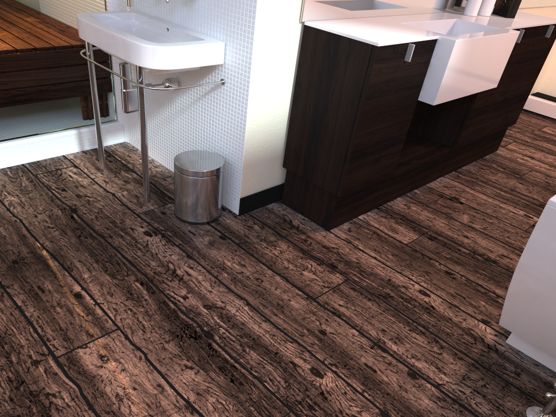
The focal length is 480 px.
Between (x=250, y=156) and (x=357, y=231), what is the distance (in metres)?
0.61

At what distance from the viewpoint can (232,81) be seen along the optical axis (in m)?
1.96

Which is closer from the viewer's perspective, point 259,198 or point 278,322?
point 278,322

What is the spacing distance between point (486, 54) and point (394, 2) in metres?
0.49

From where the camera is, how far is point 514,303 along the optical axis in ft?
5.09

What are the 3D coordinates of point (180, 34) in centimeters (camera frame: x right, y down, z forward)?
(-41, -81, 202)

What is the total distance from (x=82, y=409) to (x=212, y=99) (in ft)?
4.36

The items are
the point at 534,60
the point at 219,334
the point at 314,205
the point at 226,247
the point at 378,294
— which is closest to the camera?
the point at 219,334

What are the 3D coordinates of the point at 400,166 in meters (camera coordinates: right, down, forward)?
(0.63, -0.31, 2.45)

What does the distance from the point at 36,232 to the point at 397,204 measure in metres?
1.72

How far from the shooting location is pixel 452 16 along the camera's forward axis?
8.22 ft

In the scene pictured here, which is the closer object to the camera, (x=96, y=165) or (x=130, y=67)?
(x=130, y=67)

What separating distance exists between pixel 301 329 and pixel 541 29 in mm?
2235

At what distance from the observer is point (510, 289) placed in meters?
1.52

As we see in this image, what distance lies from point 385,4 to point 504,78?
927 mm

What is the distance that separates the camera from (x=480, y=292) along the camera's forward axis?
1987 millimetres

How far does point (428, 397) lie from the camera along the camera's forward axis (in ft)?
5.01

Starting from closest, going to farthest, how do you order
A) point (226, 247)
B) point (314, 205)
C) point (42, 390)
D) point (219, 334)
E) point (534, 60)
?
point (42, 390) → point (219, 334) → point (226, 247) → point (314, 205) → point (534, 60)

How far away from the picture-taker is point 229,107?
203cm

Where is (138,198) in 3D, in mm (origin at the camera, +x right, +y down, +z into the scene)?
(-669, -141, 2311)

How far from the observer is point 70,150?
2.62m

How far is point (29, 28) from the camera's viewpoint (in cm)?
220

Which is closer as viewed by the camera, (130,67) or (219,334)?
(219,334)
